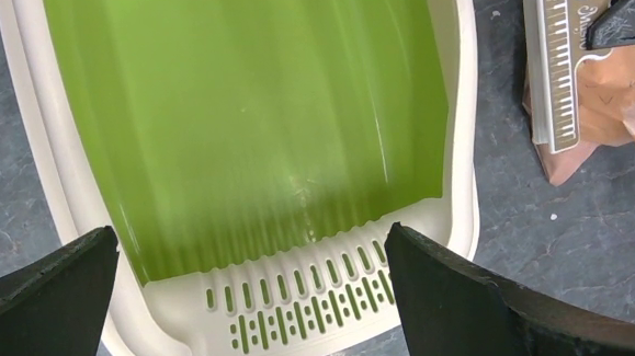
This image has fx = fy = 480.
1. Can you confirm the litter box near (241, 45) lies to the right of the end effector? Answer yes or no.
no
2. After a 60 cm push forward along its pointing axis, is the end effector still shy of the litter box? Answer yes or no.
no
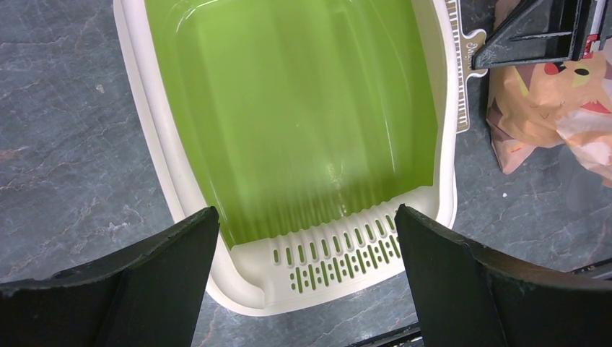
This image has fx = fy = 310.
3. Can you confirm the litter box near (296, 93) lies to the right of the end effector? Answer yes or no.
no
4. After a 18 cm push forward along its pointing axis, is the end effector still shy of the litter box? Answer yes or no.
yes
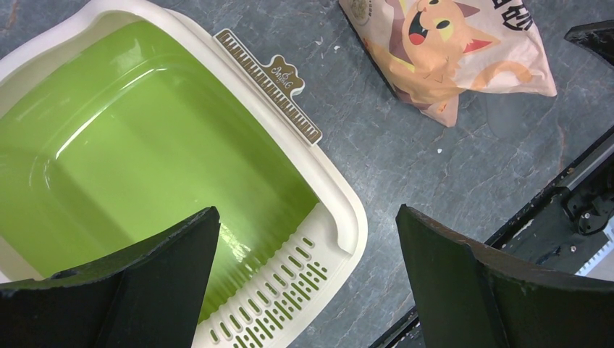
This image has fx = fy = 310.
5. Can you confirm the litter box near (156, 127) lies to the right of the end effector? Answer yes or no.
no
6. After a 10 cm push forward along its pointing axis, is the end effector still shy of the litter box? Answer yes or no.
yes
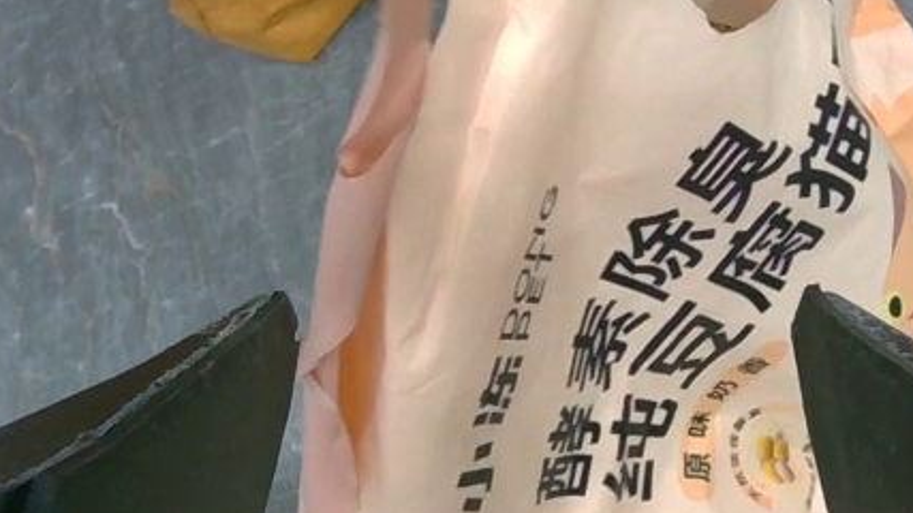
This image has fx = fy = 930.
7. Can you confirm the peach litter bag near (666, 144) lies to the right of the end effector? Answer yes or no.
yes
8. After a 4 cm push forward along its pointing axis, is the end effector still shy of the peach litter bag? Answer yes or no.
yes
